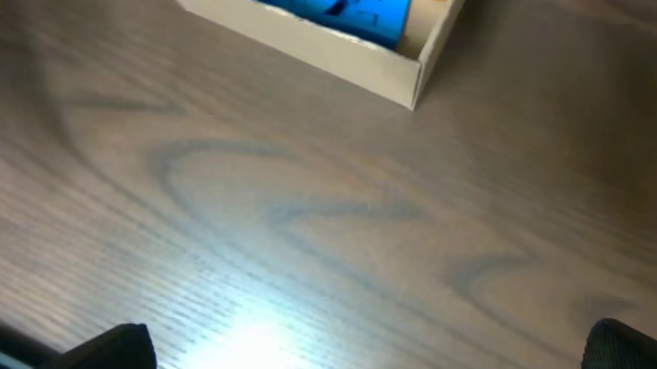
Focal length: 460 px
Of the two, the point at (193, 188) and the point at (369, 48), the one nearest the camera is the point at (369, 48).
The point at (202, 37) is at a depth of 14 in.
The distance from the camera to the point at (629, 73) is 12 in.
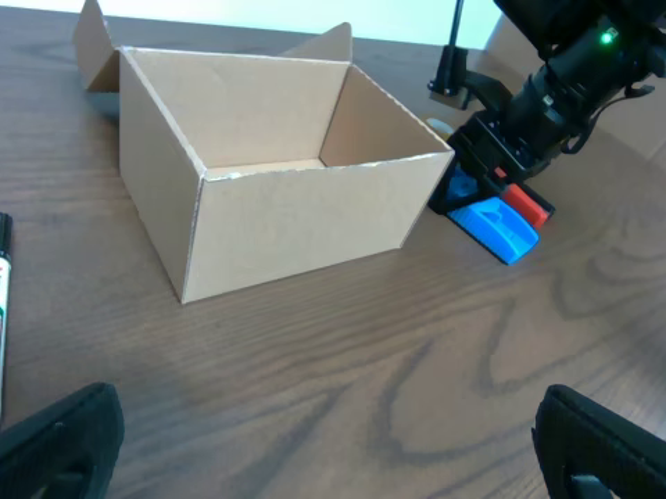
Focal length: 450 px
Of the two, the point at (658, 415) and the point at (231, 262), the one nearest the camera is the point at (231, 262).
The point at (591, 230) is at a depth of 21 in.
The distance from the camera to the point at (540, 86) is 14 in.
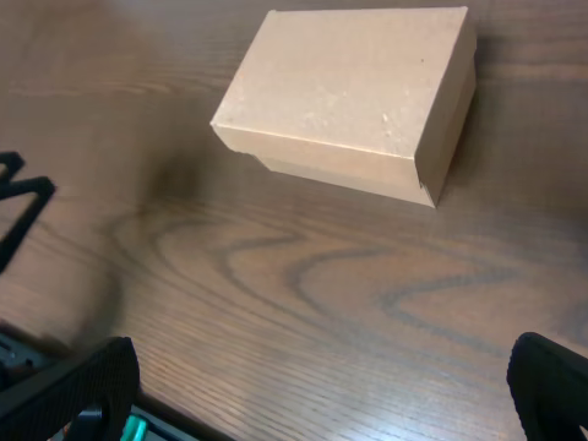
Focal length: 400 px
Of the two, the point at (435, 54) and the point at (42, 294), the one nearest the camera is the point at (435, 54).
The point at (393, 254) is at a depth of 14 in.
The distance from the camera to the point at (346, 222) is 15 in.
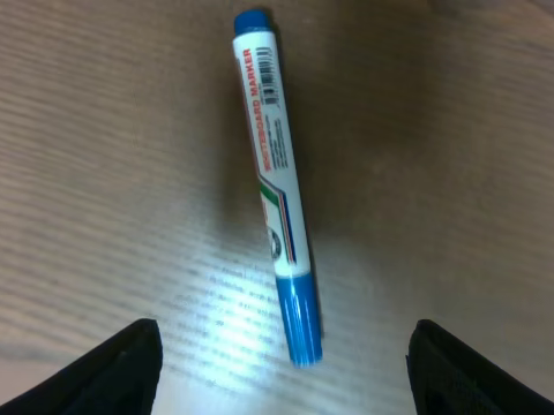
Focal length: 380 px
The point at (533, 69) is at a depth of 6 in.
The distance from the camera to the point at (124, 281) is 7 in.
